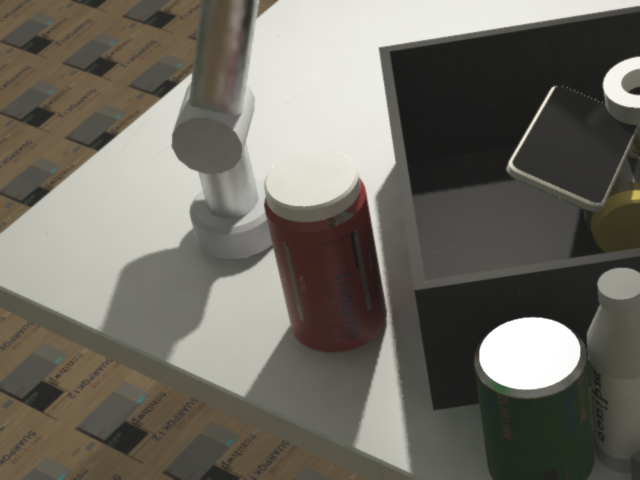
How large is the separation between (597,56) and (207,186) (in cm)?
33.9

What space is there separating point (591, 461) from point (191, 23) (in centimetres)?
187.1

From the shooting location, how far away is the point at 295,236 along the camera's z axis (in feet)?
4.05

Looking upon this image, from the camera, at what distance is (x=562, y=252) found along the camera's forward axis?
1.36 meters

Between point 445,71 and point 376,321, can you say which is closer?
point 376,321

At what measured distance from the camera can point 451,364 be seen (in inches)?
48.22

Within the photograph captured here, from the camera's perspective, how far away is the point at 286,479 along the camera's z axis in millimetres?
2108

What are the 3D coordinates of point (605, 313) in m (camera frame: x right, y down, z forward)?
(0.184, 0.047, 1.106)

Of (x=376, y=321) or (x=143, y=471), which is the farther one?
(x=143, y=471)

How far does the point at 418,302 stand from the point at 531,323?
0.08m

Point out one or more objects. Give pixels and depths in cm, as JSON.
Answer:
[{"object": "jar", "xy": [325, 250], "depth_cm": 124.1}, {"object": "can", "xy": [535, 401], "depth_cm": 110.6}]

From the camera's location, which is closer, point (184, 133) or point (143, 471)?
point (184, 133)

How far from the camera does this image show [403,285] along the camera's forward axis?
4.467ft

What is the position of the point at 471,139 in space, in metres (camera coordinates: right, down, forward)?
(0.129, -0.086, 1.462)

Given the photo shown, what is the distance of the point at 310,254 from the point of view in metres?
1.24

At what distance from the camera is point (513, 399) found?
110.8cm

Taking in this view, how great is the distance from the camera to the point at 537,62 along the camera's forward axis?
4.642 ft

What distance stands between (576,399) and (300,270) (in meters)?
0.24
